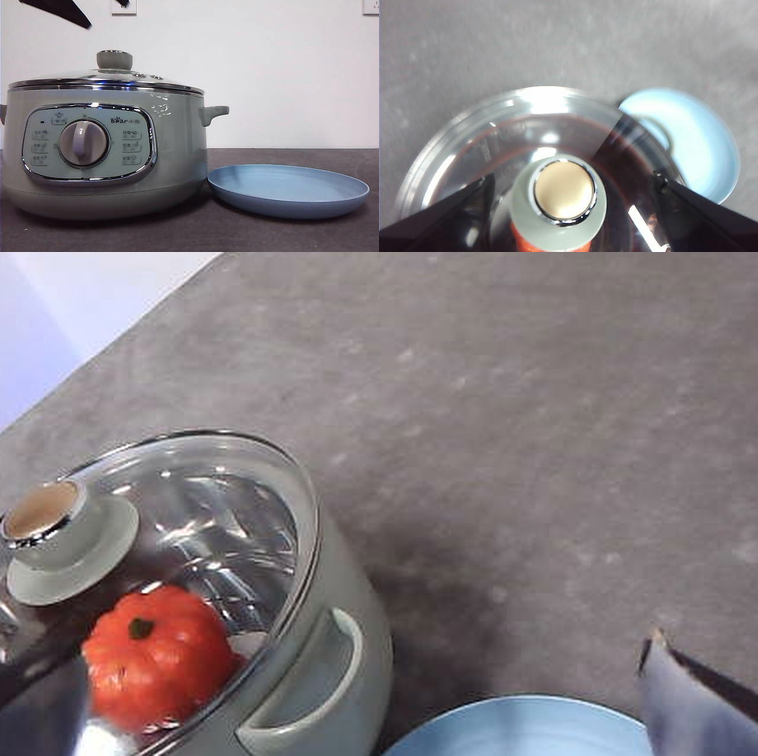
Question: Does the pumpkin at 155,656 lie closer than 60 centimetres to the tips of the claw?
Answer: Yes.

